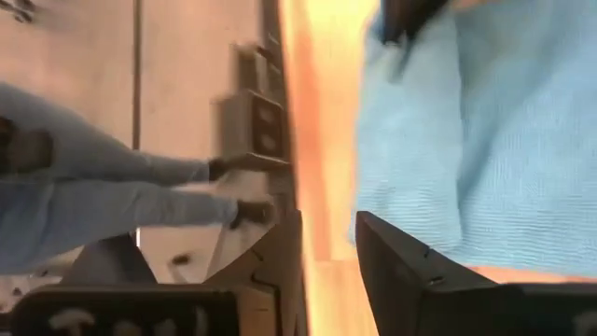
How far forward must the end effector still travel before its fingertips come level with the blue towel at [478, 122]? About 0.053 meters
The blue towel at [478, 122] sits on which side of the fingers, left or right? Right
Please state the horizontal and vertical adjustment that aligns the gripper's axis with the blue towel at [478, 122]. Right 0.079 meters, up 0.025 meters
